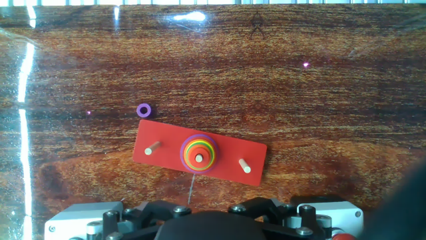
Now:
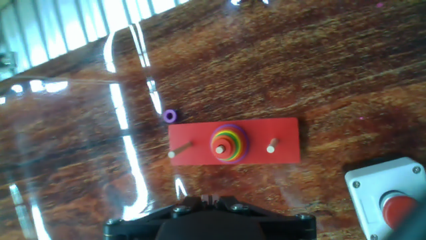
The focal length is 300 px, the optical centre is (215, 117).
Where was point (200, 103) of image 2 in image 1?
[178, 106]
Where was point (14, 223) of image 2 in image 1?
out of view
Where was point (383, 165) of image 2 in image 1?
[330, 204]
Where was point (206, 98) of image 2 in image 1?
[185, 103]
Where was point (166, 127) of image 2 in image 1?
[136, 120]
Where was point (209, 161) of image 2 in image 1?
[175, 166]
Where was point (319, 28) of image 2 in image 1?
[303, 73]
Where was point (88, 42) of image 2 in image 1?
[68, 4]
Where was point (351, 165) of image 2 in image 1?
[298, 198]
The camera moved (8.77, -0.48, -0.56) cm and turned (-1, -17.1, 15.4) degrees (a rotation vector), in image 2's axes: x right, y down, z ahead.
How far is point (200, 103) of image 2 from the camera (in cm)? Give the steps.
Match in image 1: (178, 106)
Lens distortion: small
With the camera's turn undone = (178, 106) rotated by (1, 17.1, -15.4) degrees = (265, 99)
Parallax in x = 265 - 200 = 65 px
Pixels from centre = 265 - 215 = 50 px
Depth = (focal length * move right - pixels from centre * move ahead) / parallax = (300 * 8.77 - 50 * (-0.56)) / 65 = (2631 - (-28)) / 65 = 2659 / 65 = 40.9 cm
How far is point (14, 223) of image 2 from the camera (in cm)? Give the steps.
Match in image 1: out of view, so can't triangulate
Estimated depth: about 51.4 cm
